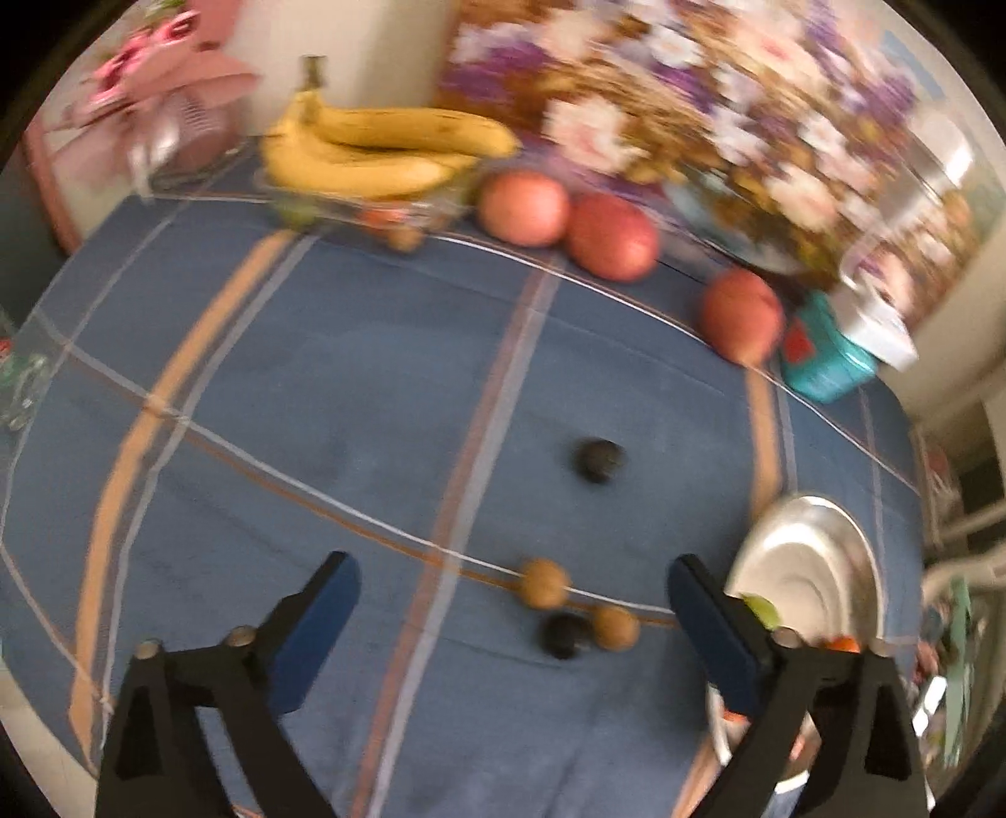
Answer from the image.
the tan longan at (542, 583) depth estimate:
18 cm.
